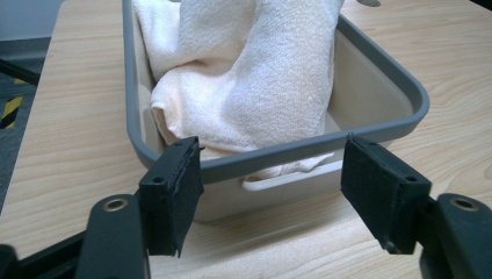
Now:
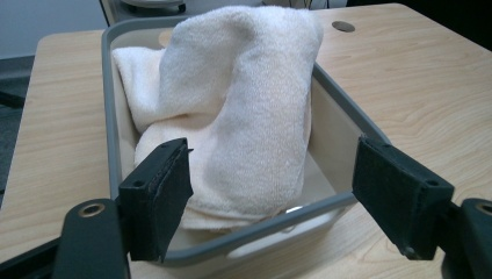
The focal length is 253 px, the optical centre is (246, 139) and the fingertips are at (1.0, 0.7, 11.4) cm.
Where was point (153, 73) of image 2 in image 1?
[173, 20]
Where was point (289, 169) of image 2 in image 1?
[311, 105]
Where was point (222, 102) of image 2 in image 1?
[242, 46]
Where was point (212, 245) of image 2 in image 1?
[231, 161]
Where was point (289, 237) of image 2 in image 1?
[308, 177]
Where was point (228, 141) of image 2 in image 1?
[248, 76]
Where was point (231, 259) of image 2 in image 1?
[247, 190]
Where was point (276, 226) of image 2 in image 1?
[295, 150]
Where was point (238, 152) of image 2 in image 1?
[259, 84]
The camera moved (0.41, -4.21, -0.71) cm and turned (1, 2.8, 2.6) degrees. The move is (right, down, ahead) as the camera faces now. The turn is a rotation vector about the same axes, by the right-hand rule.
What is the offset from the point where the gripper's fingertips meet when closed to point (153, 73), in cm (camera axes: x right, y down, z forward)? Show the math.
In image 1: (173, 20)
Lens distortion: small
Without the rotation = (173, 20) rotated by (-1, -2.8, -2.6) degrees = (155, 27)
Parallax in y = 27 - 73 = -46 px
Pixels from centre = 27 - 139 = -112 px
Depth = (focal length * move down - pixels from centre * move ahead) / parallax = (253 * (-4.21) - (-112) * (-0.71)) / (-46) = (-1065.13 - 79.52) / (-46) = -1144.65 / (-46) = 24.9 cm
Right of the camera = (x - centre x) * depth / focal length = (153 - 246) * 24.9 / 253 = -9.2 cm
Down from the camera = (y - centre y) * depth / focal length = (73 - 139) * 24.9 / 253 = -6.5 cm
Offset = (right, down, depth) - fingertips = (-9.2, -6.5, 24.9) - (1.0, 0.7, 11.4) = (-10.2, -7.2, 13.5) cm
Would the fingertips close on that exact spot? no
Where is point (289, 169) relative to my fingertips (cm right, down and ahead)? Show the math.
In image 1: (311, 105)
Lens distortion: small
Without the rotation = (311, 105) rotated by (-1, -2.8, -2.6) degrees = (296, 107)
Parallax in y = 107 - 169 = -62 px
Pixels from centre = 107 - 139 = -32 px
Depth = (focal length * move down - pixels from centre * move ahead) / parallax = (253 * (-4.21) - (-32) * (-0.71)) / (-62) = (-1065.13 - 22.72) / (-62) = -1087.85 / (-62) = 17.5 cm
Right of the camera = (x - centre x) * depth / focal length = (289 - 246) * 17.5 / 253 = 3.0 cm
Down from the camera = (y - centre y) * depth / focal length = (169 - 139) * 17.5 / 253 = 2.1 cm
Offset = (right, down, depth) - fingertips = (3.0, 2.1, 17.5) - (1.0, 0.7, 11.4) = (2.0, 1.4, 6.1) cm
Would the fingertips close on that exact spot? no
